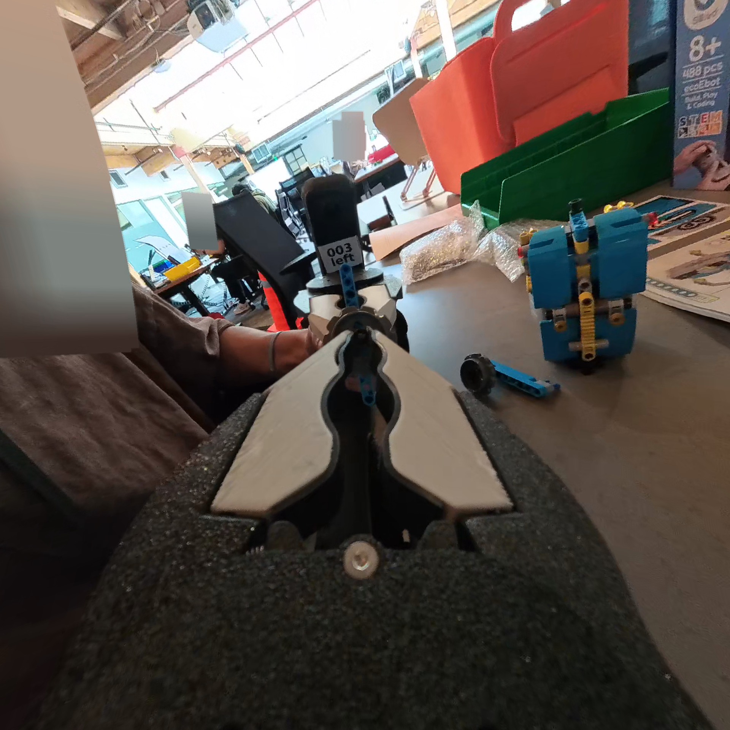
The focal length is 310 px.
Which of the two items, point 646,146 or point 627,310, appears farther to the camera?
point 646,146

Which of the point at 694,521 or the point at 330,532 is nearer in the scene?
the point at 694,521

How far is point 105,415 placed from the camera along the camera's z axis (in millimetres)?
253

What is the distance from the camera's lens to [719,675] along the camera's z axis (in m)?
0.123

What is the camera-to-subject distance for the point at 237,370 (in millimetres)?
432

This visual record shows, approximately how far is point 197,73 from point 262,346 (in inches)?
247.11

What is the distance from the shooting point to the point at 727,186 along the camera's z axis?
0.371m

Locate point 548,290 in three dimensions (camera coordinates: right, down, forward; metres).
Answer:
(0.133, -0.054, 0.222)

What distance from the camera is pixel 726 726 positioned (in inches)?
4.48

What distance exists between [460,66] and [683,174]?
41.5 centimetres

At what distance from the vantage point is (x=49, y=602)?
0.186m

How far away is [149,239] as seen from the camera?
3546 mm

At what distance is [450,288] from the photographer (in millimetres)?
481

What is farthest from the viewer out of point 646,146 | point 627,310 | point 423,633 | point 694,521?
point 646,146

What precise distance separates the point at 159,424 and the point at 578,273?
0.375m

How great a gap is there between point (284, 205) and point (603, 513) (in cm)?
483.7

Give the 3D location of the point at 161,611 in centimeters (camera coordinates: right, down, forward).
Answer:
(-3.1, 3.7, 4.6)

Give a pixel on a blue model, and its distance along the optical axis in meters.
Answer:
(584, 284), 0.214 meters
